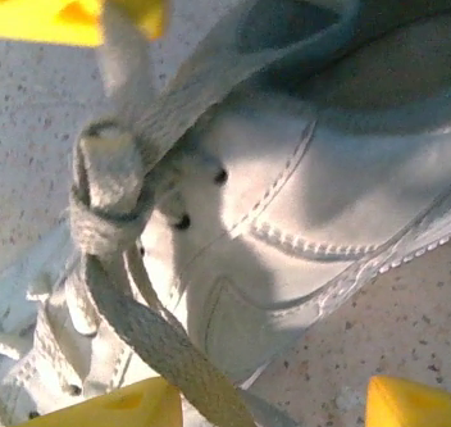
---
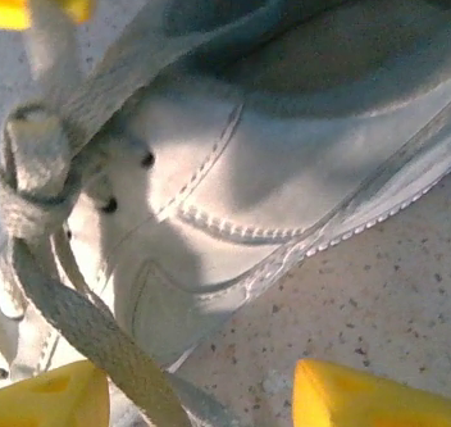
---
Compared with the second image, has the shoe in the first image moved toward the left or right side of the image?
right

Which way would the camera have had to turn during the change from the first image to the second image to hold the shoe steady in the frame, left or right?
left

